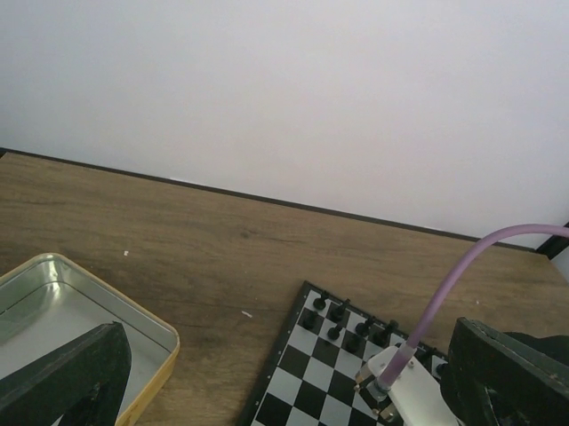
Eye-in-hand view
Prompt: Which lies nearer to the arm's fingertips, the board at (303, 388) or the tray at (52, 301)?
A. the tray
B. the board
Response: B

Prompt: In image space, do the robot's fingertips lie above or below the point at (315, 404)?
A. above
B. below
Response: A

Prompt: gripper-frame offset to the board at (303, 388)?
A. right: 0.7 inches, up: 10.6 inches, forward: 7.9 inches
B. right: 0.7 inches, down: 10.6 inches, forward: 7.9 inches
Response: B

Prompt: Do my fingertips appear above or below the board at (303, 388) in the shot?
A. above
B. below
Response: A

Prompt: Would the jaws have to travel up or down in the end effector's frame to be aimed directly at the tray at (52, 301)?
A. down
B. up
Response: A

